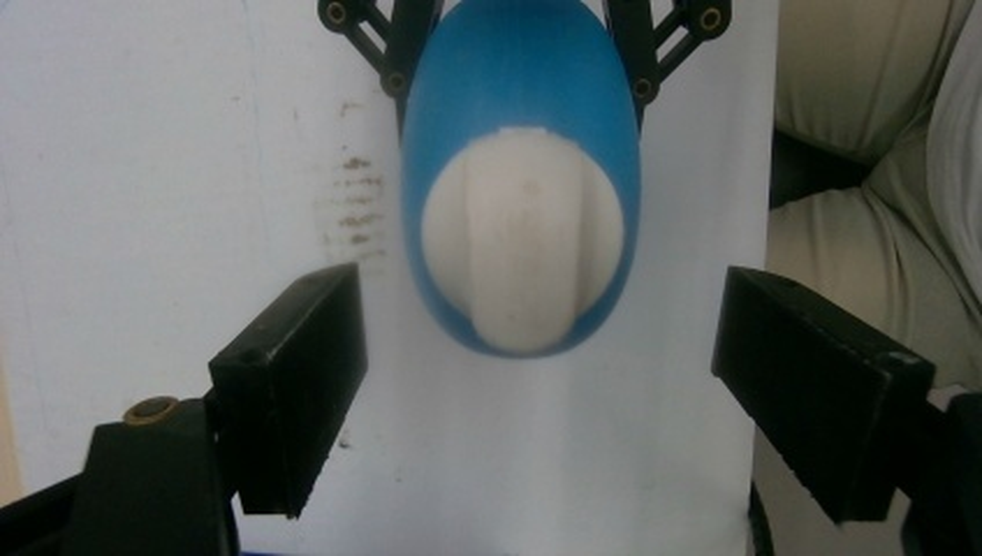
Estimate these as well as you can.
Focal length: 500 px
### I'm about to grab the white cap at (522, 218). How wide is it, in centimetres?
About 3.3 cm

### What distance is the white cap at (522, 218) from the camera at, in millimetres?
About 78 mm

